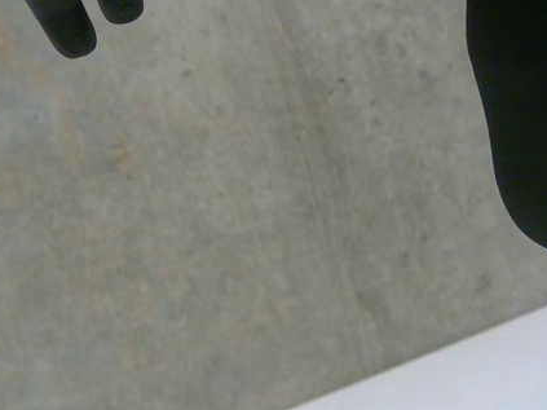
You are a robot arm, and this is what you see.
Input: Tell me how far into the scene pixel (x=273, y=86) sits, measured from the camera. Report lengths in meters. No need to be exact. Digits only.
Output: 0.66
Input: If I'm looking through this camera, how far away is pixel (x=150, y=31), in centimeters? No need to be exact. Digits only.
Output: 62
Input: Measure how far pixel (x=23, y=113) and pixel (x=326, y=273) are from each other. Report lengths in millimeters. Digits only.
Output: 436
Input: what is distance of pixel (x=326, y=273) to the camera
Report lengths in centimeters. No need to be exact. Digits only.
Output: 71
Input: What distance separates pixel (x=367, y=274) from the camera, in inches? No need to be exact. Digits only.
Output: 29
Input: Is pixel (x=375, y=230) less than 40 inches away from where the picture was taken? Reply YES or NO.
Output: YES
